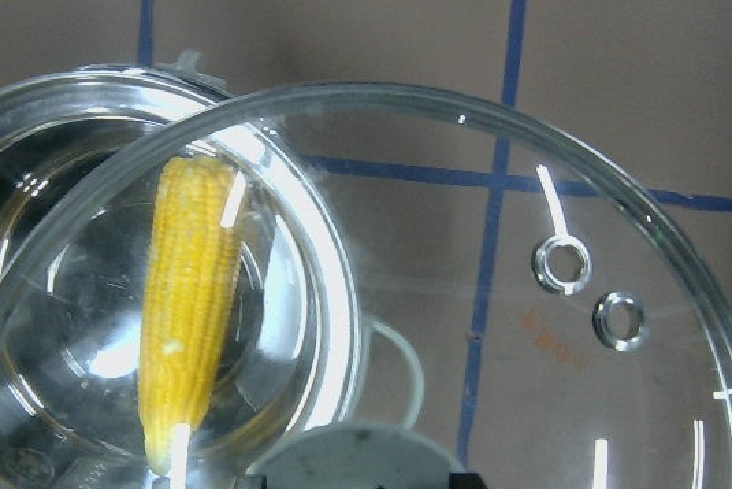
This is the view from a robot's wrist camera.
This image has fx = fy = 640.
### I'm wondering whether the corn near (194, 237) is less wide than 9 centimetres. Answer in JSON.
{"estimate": true}

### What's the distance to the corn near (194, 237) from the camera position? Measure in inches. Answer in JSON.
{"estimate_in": 13.1}

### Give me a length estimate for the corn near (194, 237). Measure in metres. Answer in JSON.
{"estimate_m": 0.144}

